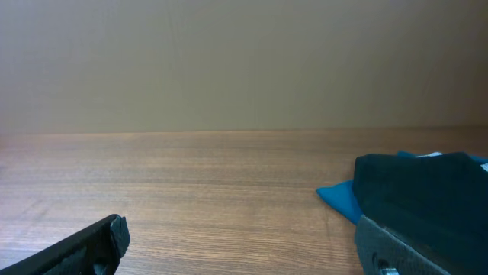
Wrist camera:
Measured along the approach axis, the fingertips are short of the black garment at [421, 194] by 21 centimetres.
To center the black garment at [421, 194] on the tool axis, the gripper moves 25 centimetres to the right and 14 centimetres down.
